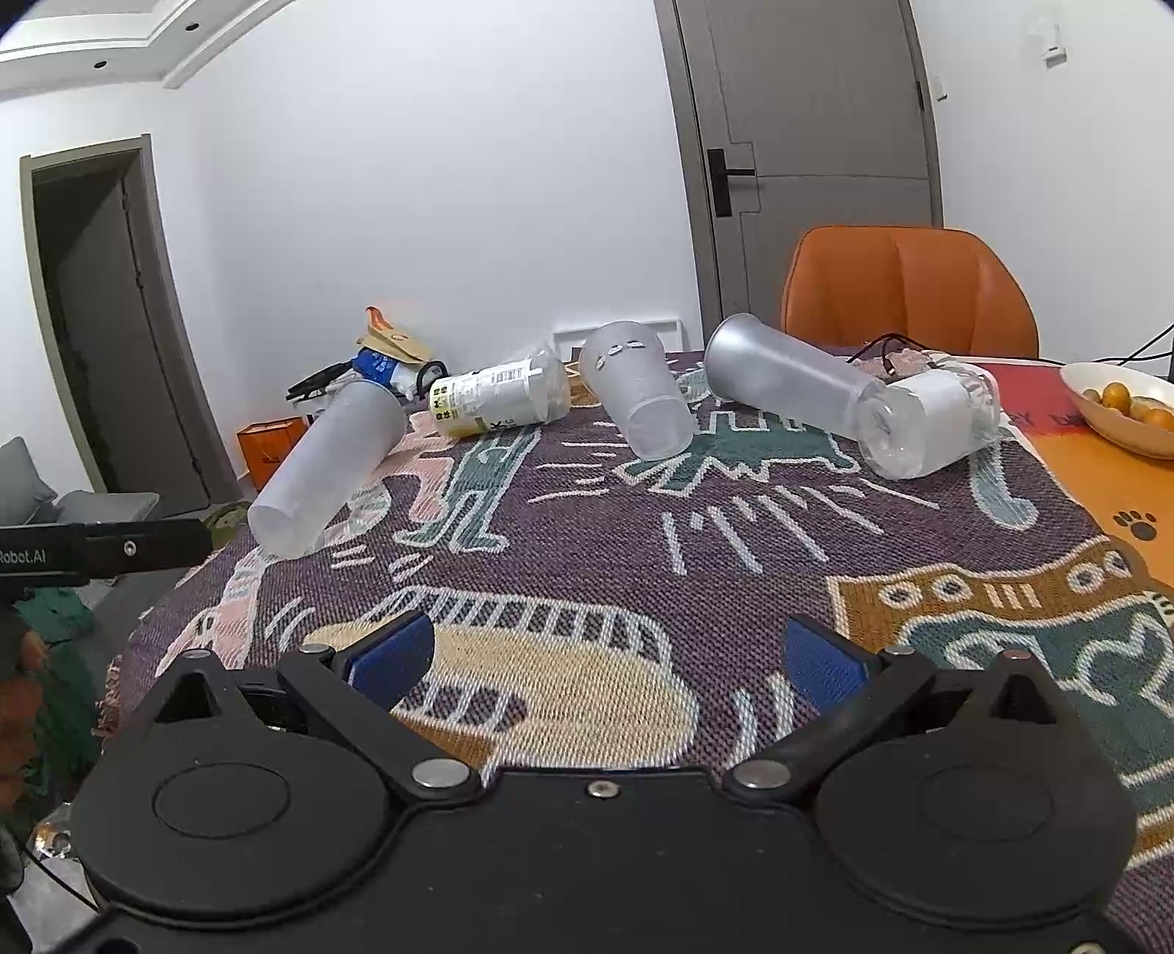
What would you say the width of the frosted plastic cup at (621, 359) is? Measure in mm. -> About 63 mm
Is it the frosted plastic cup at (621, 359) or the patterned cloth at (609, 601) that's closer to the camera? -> The patterned cloth
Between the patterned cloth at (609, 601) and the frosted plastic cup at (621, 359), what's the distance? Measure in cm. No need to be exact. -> About 24 cm
